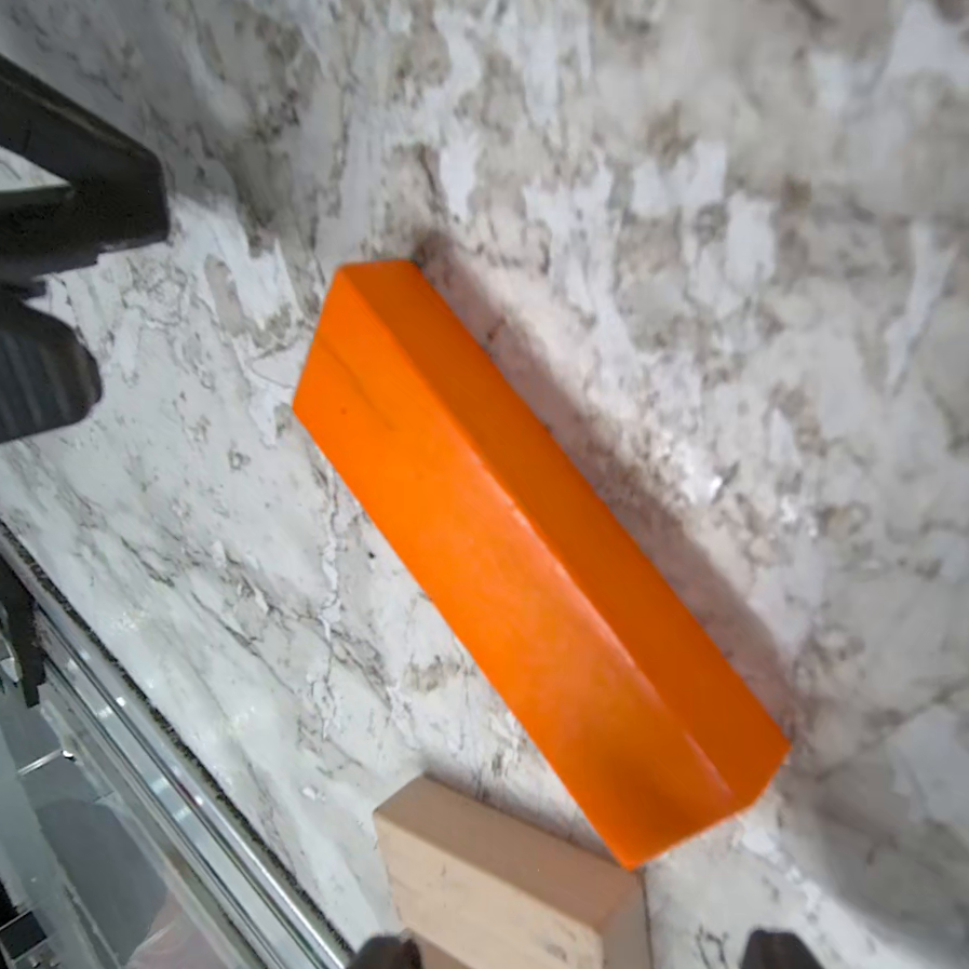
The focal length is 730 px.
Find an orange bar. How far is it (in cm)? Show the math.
Pixel: (594, 653)
Opposite edges: (332, 288), (718, 821)
Apparent span = √((718 − 332)² + (821 − 288)²) = 658 px
Actual span ≈ 8.6 cm
Depth = focal length × actual span ÷ apparent span = 730 × 8.6 ÷ 658 = 9.5 cm
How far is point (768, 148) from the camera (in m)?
0.08
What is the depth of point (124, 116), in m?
0.15
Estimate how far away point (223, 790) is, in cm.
25.2
